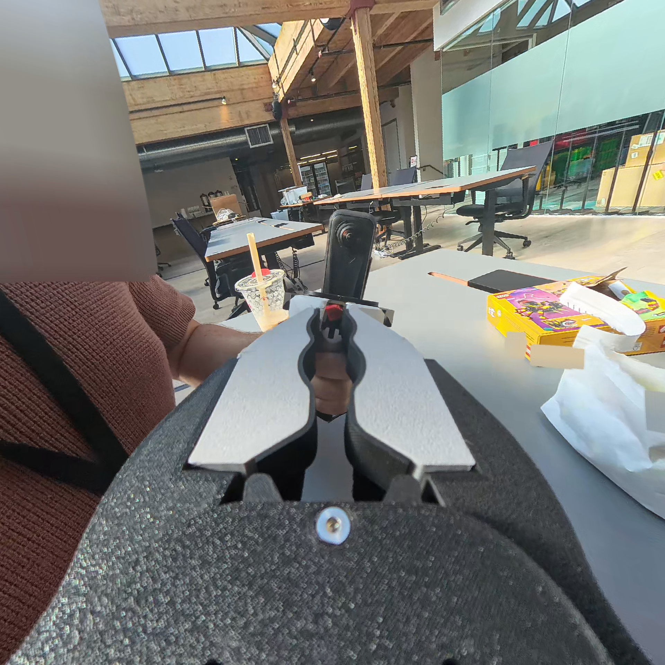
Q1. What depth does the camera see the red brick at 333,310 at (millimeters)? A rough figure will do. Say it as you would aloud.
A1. One hundred forty-two millimetres.

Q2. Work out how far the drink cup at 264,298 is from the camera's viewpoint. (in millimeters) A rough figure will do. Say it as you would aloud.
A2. Five hundred twenty-two millimetres.

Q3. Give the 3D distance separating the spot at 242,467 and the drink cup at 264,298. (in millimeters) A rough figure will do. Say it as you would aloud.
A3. Four hundred eighty-one millimetres.

